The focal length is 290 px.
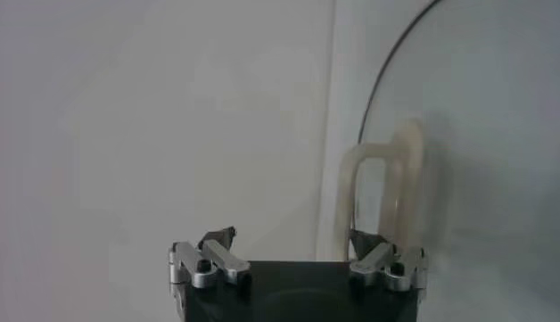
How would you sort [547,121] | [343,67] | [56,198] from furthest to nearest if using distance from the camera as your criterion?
[56,198] > [343,67] > [547,121]

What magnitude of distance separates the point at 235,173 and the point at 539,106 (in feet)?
1.334

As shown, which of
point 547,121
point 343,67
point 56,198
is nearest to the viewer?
point 547,121

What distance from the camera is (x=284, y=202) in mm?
503

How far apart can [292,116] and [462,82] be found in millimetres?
313

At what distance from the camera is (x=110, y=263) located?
50.2cm

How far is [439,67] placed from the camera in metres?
0.195

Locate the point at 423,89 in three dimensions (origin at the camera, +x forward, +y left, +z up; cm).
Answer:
(21.2, -10.4, 5.2)

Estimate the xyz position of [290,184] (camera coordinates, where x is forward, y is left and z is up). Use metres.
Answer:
(0.497, -0.017, -0.039)

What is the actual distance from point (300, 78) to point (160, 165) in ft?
0.863

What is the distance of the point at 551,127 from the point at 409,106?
111 millimetres

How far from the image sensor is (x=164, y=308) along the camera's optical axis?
52.7 cm

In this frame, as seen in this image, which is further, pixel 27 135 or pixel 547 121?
pixel 27 135

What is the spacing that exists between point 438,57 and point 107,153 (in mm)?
468

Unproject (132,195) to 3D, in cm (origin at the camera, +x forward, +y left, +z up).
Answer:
(48.0, 24.2, -5.7)

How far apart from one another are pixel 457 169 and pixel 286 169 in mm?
329

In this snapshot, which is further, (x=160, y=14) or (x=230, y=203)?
(x=230, y=203)

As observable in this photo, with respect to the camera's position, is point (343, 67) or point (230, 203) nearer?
point (343, 67)

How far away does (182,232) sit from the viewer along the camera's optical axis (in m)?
0.500

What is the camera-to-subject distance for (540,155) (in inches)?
4.98

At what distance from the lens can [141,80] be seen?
0.443 metres

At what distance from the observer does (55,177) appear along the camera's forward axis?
1.524 ft

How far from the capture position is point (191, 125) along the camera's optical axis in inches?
18.25
